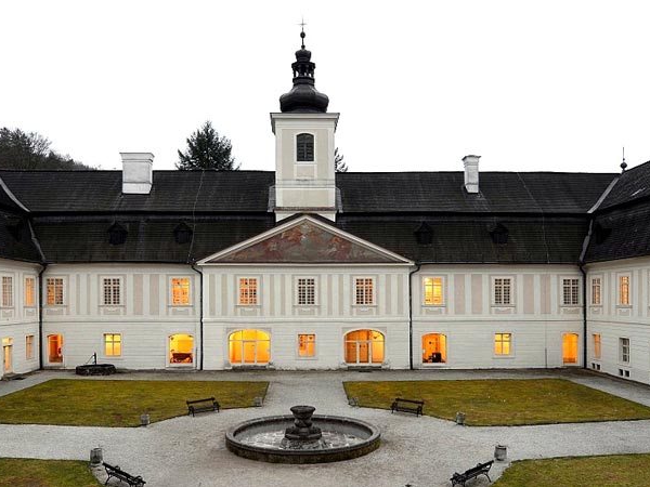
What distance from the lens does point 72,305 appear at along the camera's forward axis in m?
31.2

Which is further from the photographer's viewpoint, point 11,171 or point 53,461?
point 11,171

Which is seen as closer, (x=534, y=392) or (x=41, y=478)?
(x=41, y=478)

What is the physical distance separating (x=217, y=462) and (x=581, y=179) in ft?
89.8

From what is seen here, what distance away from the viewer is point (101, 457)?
48.4 ft

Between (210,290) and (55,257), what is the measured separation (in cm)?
739

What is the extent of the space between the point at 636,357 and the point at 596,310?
4.17 m

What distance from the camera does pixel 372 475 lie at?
553 inches

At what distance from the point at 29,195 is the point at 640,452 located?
29.3m

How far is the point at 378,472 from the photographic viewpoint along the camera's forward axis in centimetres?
1429

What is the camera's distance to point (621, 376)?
28152 millimetres

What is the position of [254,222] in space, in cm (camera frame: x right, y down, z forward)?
(-339, -101, 3226)

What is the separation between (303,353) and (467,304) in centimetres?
791

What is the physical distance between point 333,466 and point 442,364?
17.1 meters

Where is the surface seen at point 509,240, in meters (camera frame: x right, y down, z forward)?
(8.76, -0.13, 31.94)

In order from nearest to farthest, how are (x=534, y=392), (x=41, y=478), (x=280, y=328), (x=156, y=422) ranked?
(x=41, y=478), (x=156, y=422), (x=534, y=392), (x=280, y=328)

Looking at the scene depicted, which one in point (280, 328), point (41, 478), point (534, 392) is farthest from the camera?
point (280, 328)

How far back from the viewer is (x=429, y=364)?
3109 centimetres

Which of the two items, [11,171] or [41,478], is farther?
[11,171]

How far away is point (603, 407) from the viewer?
21127 mm

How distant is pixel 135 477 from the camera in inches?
509

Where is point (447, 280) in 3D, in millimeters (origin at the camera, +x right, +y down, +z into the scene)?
(5707, 1731, 31272)

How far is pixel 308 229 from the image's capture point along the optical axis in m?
30.8
